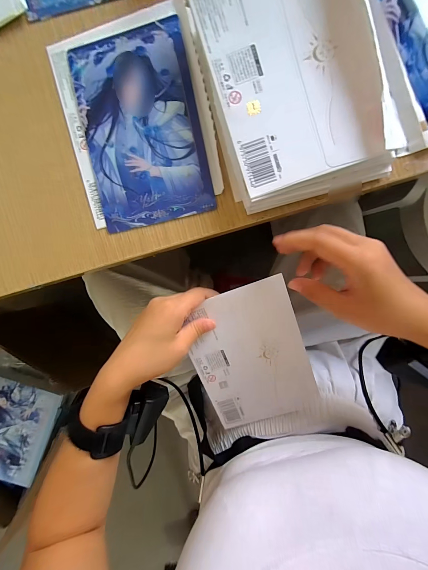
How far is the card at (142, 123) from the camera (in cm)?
24.2
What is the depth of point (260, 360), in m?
0.296
